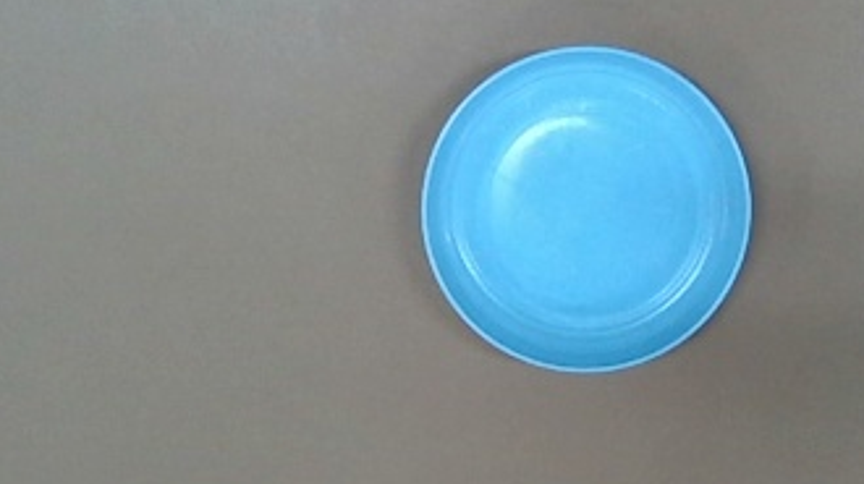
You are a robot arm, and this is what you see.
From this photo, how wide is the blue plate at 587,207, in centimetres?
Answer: 20.0
